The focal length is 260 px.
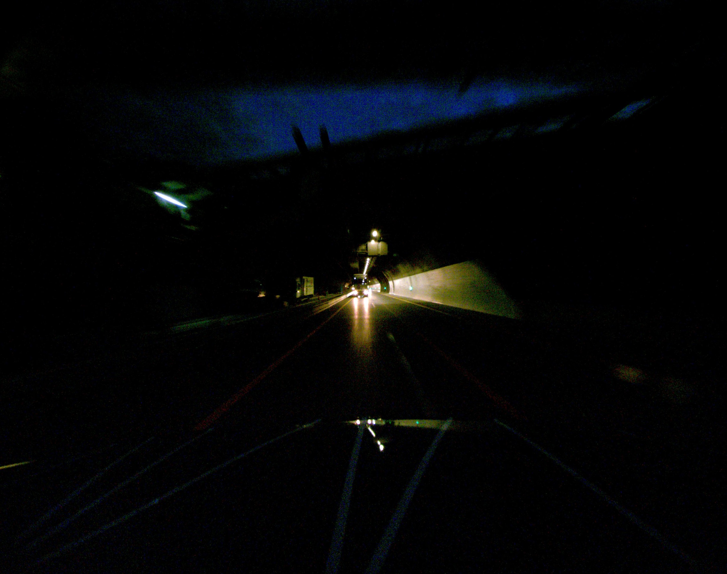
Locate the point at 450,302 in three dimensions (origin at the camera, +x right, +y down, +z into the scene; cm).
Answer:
(630, 94, 1880)

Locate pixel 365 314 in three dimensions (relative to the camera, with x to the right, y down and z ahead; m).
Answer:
(0.01, 1.49, 15.41)

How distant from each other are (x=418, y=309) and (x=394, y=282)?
35762 millimetres

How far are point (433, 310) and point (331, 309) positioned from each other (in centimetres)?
791

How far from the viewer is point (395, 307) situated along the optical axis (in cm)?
2064

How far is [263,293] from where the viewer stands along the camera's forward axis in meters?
18.3

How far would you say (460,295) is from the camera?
17.1 meters

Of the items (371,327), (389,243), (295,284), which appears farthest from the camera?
(389,243)

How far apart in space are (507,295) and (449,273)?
25.7 feet

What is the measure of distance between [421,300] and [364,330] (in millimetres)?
18038

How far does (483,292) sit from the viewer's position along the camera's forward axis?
45.3ft

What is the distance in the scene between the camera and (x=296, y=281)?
2723 cm

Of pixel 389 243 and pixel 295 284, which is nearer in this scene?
pixel 295 284

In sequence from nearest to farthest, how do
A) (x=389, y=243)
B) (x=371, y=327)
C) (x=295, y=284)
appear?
(x=371, y=327), (x=295, y=284), (x=389, y=243)

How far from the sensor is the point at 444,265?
19.6m

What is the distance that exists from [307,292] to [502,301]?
75.1 feet

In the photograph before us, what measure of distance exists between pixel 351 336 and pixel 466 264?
1003cm

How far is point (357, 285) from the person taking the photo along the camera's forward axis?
146 ft

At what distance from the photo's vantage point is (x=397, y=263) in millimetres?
37484

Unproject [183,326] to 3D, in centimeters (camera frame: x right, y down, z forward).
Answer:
(-874, 179, 1228)

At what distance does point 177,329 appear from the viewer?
1169 centimetres
